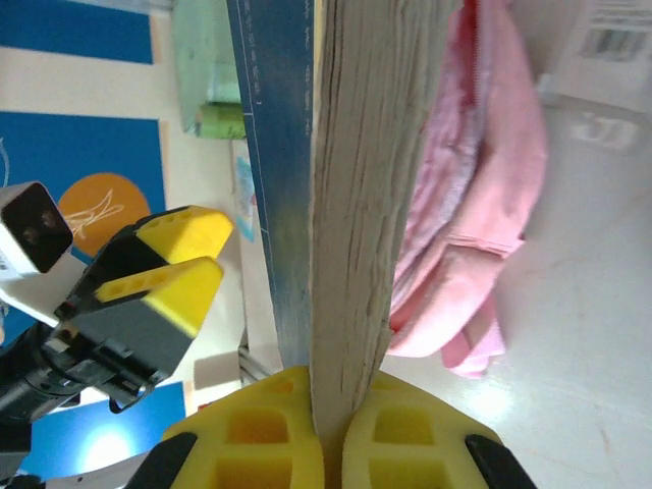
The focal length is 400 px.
- what is distance of the point at (520, 82) to the camera
(Unit: centimetres) Just the number.
= 24.1
- Range to the point at (576, 34)? (Unit: centimetres) Just the number.
= 23.6
- What's the distance from my viewpoint to the point at (85, 163)? (Unit: centimetres) Just the number.
= 73.4
- How far away from the viewer does the point at (175, 392) sit? (Unit: centimetres) Just the number.
= 82.5
- Please give distance of the point at (520, 82) from the point at (85, 163). (Unit: centimetres) Just the number.
= 74.8
- Looking at this photo, what's the depth of the point at (622, 16)? (Unit: centimetres) Just the number.
= 21.6
- So how far away from us is the point at (528, 226) in this picture? (Unit: centimetres) Just the number.
= 27.5
- For this image, determine the depth of the point at (327, 409). (Unit: centimetres) Just the number.
= 6.7
